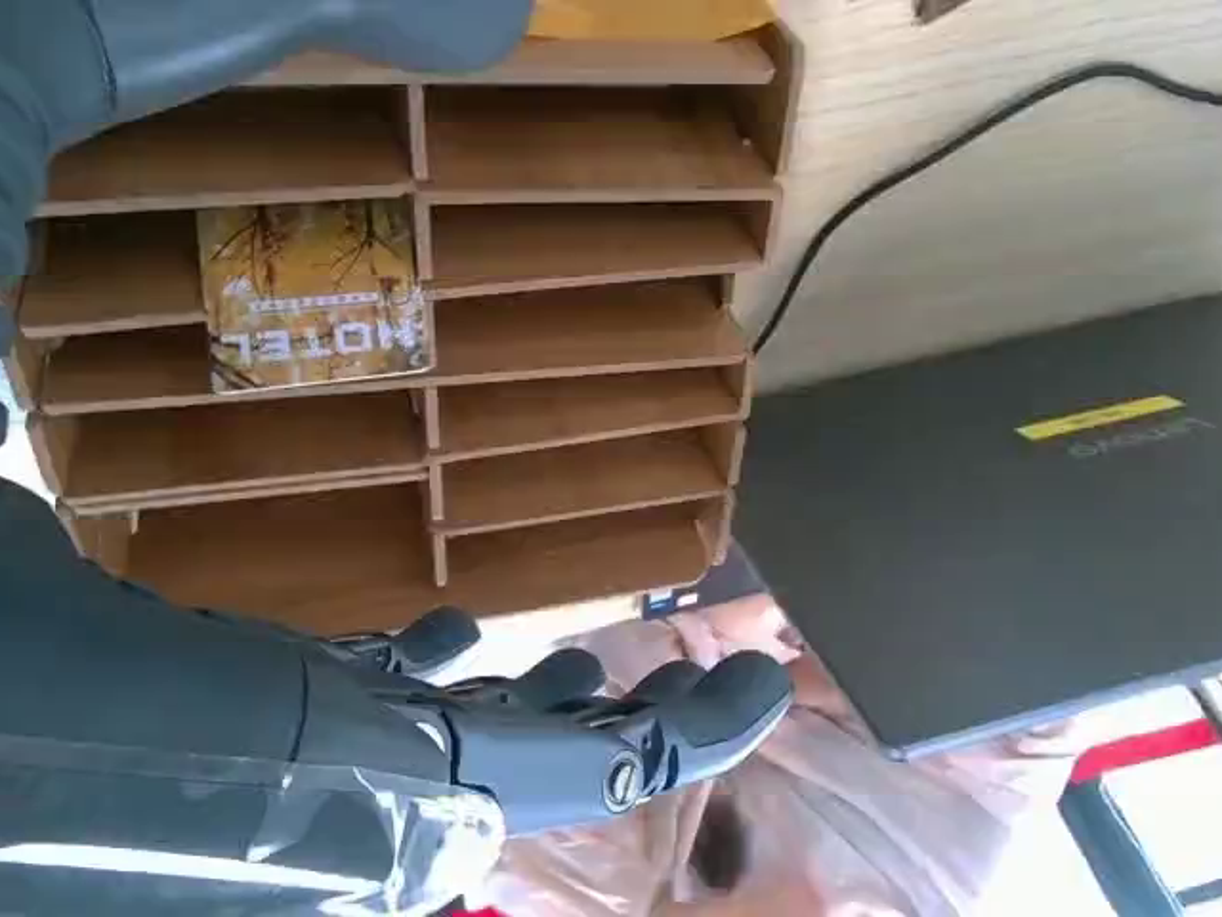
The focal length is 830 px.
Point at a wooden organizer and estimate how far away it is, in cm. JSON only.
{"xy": [510, 482], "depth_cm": 27.5}
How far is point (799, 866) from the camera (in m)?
0.832
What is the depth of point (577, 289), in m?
0.266
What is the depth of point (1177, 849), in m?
3.309
